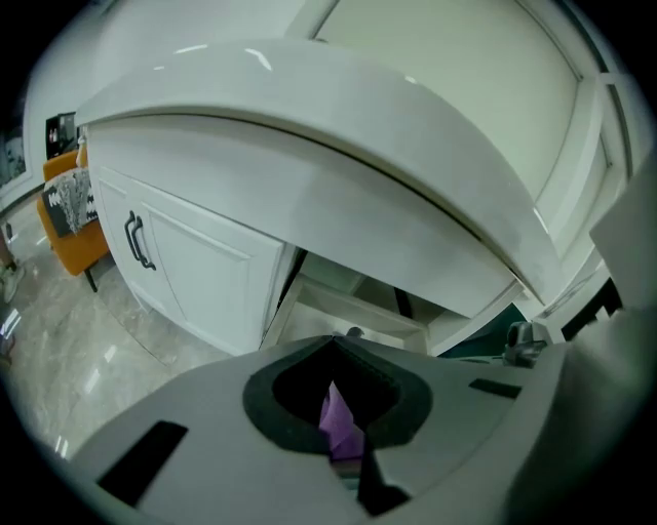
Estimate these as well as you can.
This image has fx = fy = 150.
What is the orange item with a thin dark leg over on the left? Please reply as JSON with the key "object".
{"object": "chair"}
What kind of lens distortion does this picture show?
Strong fisheye curving
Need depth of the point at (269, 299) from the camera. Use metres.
0.202 metres
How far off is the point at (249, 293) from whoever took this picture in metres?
0.200 metres
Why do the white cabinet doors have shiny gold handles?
The handles are black, not gold
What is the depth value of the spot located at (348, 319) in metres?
0.258 metres
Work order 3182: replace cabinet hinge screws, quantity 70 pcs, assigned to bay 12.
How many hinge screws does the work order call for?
70 pcs
